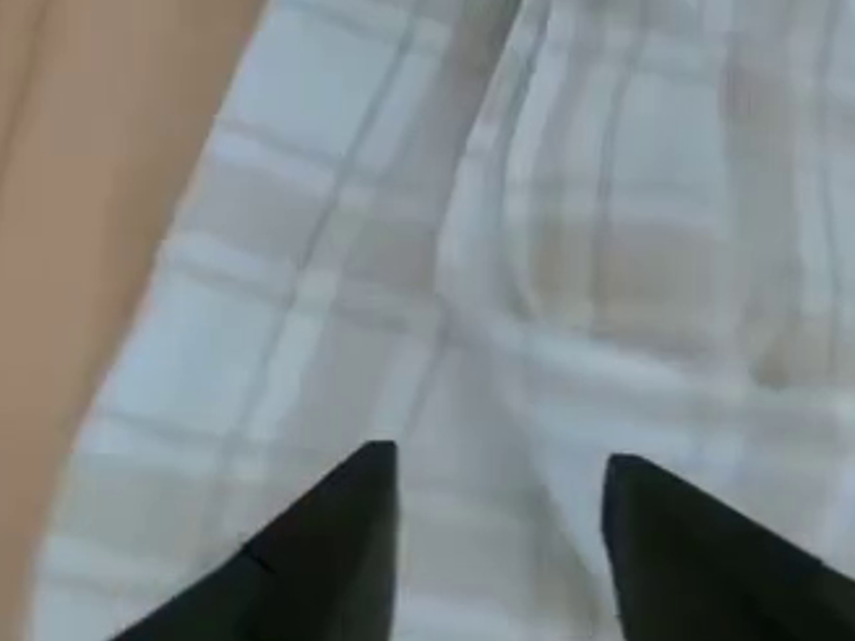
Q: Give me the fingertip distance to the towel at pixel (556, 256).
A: 139 mm
